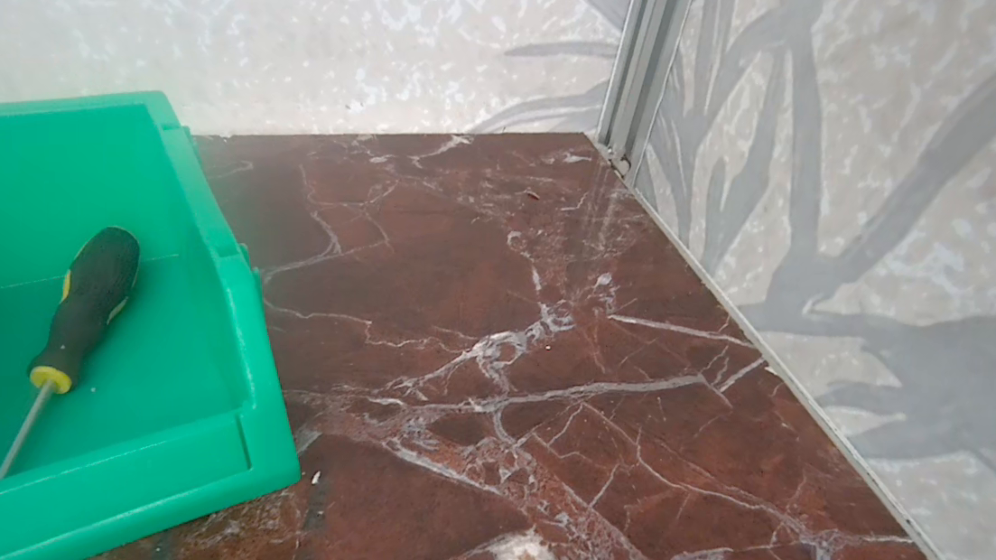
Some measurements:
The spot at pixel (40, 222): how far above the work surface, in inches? around 1.3 inches
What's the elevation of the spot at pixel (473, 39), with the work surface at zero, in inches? around 1.9 inches
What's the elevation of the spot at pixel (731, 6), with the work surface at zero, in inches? around 4.1 inches
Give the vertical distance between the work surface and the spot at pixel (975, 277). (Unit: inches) around 2.6 inches
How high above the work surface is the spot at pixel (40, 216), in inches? around 1.4 inches
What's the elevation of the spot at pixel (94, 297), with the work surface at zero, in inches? around 0.9 inches
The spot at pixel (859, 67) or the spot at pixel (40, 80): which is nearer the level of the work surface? the spot at pixel (40, 80)
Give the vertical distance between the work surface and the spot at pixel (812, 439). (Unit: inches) around 0.0 inches
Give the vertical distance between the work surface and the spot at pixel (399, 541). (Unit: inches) around 0.0 inches
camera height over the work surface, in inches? around 8.3 inches
